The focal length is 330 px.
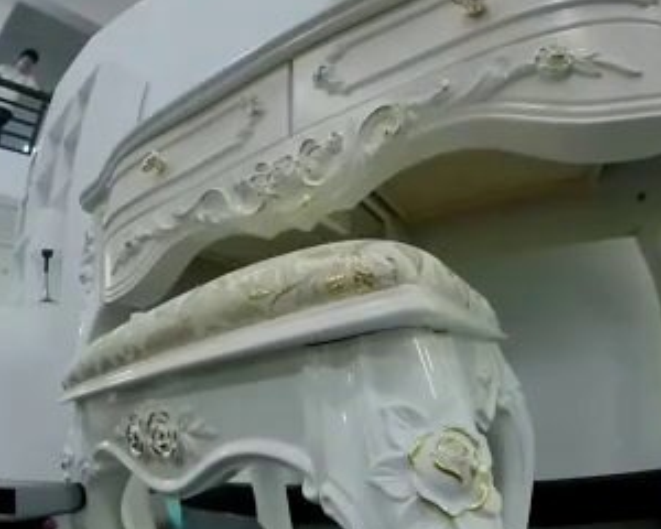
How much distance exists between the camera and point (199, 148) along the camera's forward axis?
0.432 m

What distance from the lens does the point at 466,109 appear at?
0.808 feet

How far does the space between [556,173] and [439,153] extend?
285 millimetres

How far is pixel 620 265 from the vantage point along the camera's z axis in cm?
45.0

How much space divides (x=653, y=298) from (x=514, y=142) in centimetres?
45.3

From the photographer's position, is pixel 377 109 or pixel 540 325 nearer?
pixel 377 109

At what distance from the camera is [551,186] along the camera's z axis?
0.467m

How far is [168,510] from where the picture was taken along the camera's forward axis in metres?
0.724

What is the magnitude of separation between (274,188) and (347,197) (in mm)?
72

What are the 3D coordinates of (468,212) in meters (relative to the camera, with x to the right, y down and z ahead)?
(0.222, -0.095, 0.542)

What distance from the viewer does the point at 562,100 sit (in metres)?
0.199

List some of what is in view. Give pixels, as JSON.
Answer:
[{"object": "cushion", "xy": [283, 296]}]

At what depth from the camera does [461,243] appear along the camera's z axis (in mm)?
543

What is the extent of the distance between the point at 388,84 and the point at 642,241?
1.481 feet

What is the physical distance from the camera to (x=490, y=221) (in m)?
0.522

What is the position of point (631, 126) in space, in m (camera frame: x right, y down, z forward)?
(0.185, -0.109, 0.170)

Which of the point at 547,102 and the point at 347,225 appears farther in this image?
the point at 347,225

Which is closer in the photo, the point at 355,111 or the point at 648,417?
the point at 355,111
